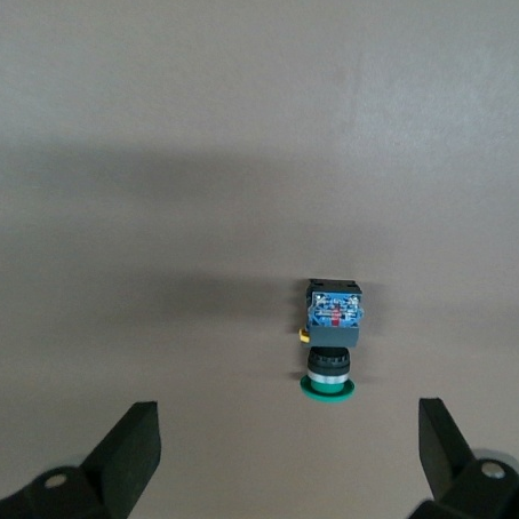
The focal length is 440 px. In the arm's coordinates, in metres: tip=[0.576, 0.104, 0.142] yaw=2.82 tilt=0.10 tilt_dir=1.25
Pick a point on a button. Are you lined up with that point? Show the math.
Button: at (330, 325)
Spot straight below the gripper: (300, 286)
Gap right in the picture ≈ 0.020 m
Gap up in the picture ≈ -0.018 m
Picture right, in the arm's axes = (cos(yaw), sin(yaw)) = (cos(2.82), sin(2.82)) = (-0.949, 0.316)
Picture up, in the arm's axes = (-sin(yaw), cos(yaw)) = (-0.316, -0.949)
Move = gap right * picture right + gap up * picture up = 0.020 * (-0.949, 0.316) + (-0.018) * (-0.316, -0.949) = (-0.013, 0.023) m
Target = tip + move = (0.576, 0.104) + (-0.013, 0.023) = (0.563, 0.127) m
Distance to move = sqrt((-0.013)^2 + 0.023^2) = 0.026 m
Lined up (within 0.02 m)? 0.026 >= 0.02, so no
